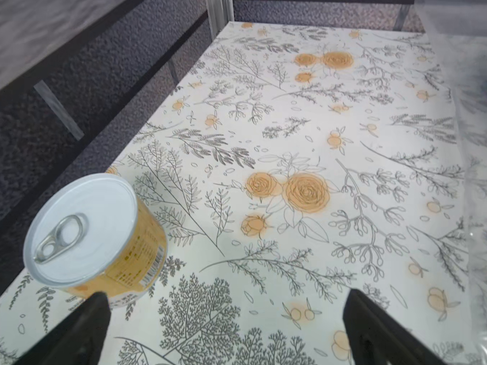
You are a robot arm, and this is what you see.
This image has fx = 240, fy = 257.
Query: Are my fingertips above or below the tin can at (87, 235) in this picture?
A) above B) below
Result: B) below
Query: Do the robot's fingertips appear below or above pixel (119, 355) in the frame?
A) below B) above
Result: B) above
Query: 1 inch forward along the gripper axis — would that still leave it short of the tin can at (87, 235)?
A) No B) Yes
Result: B) Yes
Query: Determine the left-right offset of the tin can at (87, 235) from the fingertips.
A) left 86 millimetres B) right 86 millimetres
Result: A) left 86 millimetres
